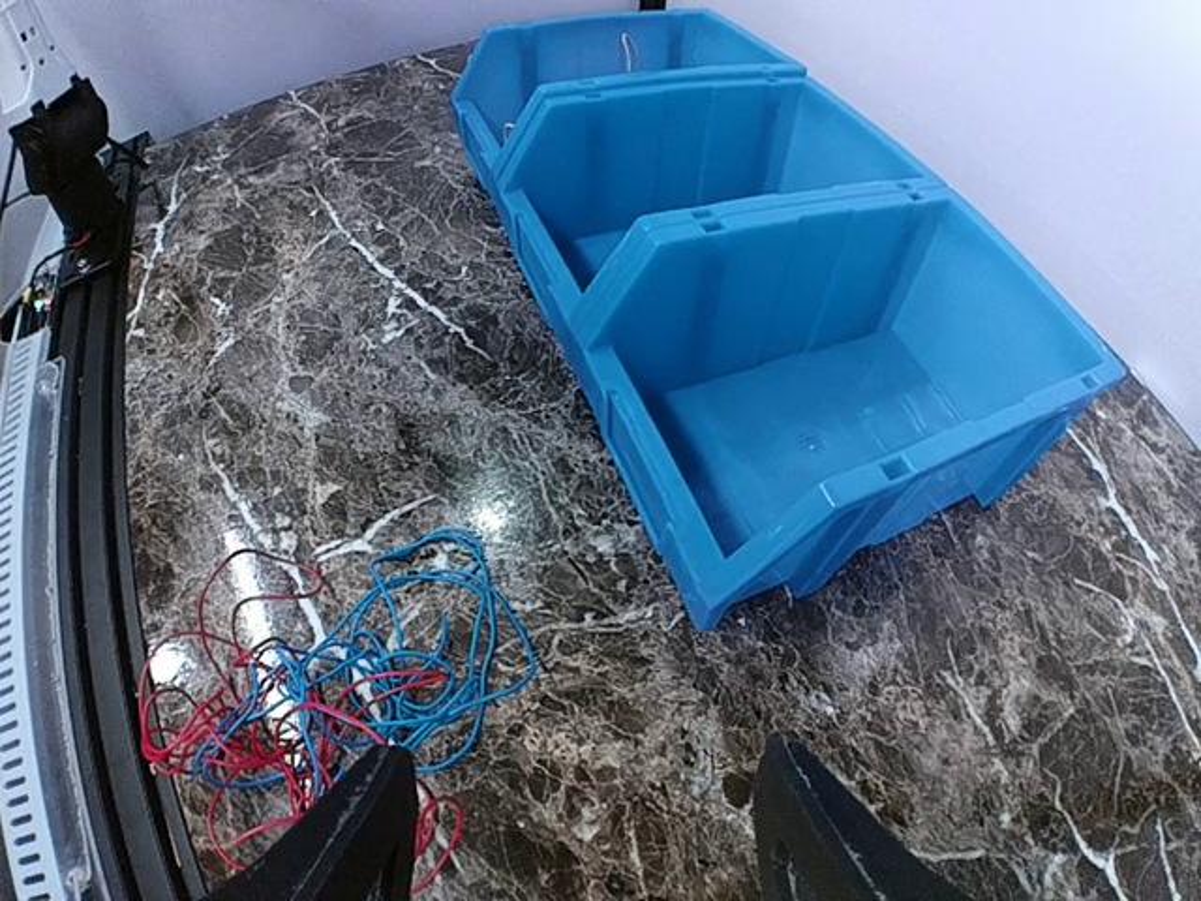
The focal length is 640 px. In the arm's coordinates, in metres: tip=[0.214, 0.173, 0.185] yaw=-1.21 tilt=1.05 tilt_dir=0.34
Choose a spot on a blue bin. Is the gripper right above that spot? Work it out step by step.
Blue bin: at (819, 370)
Going straight down, the gripper lands at: (570, 817)
Offset right in the image ≈ 0.150 m
Offset up in the image ≈ 0.245 m
Image right, in the arm's axes = (cos(yaw), sin(yaw)) = (cos(-1.21), sin(-1.21)) = (0.353, -0.936)
Image up, in the arm's axes = (-sin(yaw), cos(yaw)) = (0.936, 0.353)
Move = offset right · image right + offset up · image up = 0.150 · (0.353, -0.936) + 0.245 · (0.936, 0.353) = (0.282, -0.054) m
New position = tip + move = (0.214, 0.173) + (0.282, -0.054) = (0.496, 0.119) m
Length of the move = √(0.282² + (-0.054)²) = 0.287 m
Lined up (within 0.02 m)? 0.287 ≥ 0.02, so no
